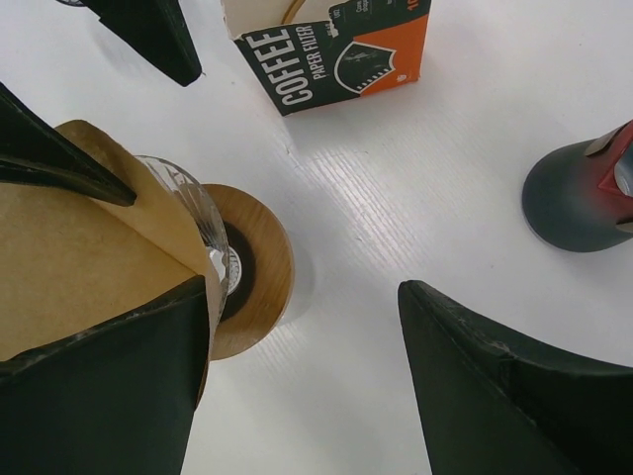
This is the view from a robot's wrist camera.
Input: Tell me the distance between the spot at pixel [410, 454] and the spot at pixel [237, 166]. [centimeters] A rough figure will do.
Output: 30 centimetres
Input: depth from camera for the spot at pixel [53, 237]
[centimeters] A rough figure will do.
Output: 16 centimetres
Input: Judging by depth only, is the spot at pixel [40, 339] nearer to the viewer than the spot at pixel [237, 166]?
Output: Yes
Input: How distant is the spot at pixel [156, 101] from the spot at pixel [40, 339] in centimeters? A rough figure will do.
Output: 30 centimetres
Input: From this vantage point, how far off is the spot at pixel [410, 454] in centimeters? A rough figure will do.
Output: 33 centimetres
